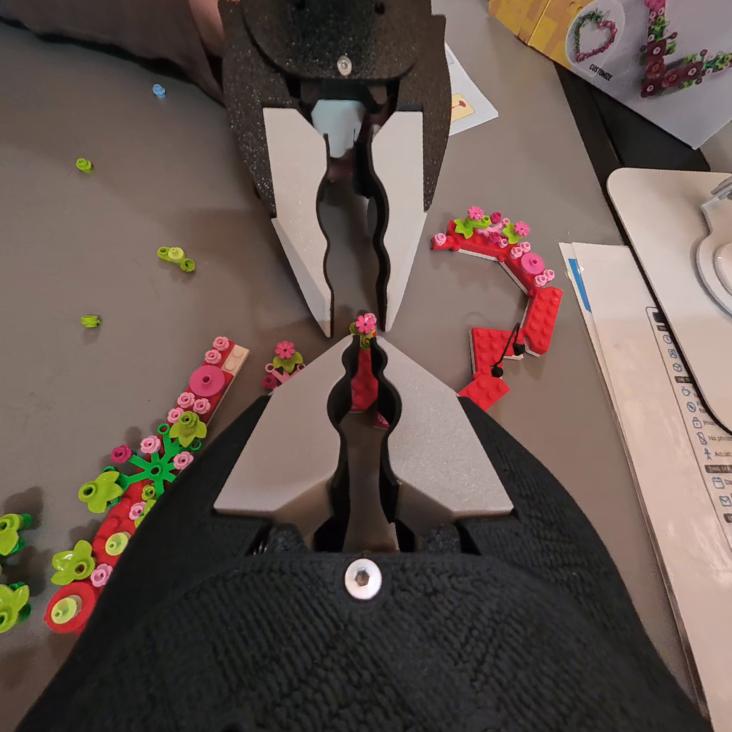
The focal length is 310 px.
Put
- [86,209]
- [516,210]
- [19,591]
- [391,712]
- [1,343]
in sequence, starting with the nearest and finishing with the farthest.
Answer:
[391,712] → [19,591] → [1,343] → [86,209] → [516,210]

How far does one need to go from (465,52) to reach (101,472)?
0.428m

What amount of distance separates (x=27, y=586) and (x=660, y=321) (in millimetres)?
376

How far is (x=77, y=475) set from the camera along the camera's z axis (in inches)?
5.45

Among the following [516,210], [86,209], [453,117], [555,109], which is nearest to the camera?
[86,209]

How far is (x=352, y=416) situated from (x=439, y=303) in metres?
0.091

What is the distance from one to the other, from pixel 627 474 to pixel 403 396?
0.170 meters

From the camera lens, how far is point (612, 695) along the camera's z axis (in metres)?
0.039

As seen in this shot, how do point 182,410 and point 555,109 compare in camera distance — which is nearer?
point 182,410

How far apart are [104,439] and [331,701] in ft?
0.522

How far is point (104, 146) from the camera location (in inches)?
7.71

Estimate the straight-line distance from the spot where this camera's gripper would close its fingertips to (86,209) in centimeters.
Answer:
18.3

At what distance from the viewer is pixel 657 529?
6.65 inches

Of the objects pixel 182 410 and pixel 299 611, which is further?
pixel 182 410

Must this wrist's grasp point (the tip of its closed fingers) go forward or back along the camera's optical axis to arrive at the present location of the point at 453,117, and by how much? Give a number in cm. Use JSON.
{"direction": "forward", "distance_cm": 10.2}

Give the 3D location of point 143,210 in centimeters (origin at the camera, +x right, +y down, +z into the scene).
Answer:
(-13.4, -9.4, 18.6)

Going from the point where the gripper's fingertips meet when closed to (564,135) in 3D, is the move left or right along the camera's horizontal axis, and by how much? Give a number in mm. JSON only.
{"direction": "right", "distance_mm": 174}

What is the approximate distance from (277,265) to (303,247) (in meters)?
0.049

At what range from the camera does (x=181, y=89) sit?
0.221 m

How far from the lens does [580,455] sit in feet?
0.581

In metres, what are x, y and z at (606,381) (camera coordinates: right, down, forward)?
(0.153, 0.010, 0.195)

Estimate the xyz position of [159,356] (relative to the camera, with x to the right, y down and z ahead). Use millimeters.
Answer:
(-108, -5, 160)

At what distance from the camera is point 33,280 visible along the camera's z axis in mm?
163

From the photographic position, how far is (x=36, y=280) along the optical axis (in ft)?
0.534

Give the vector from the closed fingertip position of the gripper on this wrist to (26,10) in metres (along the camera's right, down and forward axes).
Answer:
(-0.216, -0.213, 0.043)

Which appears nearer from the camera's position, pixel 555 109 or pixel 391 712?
pixel 391 712

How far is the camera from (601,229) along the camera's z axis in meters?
0.239
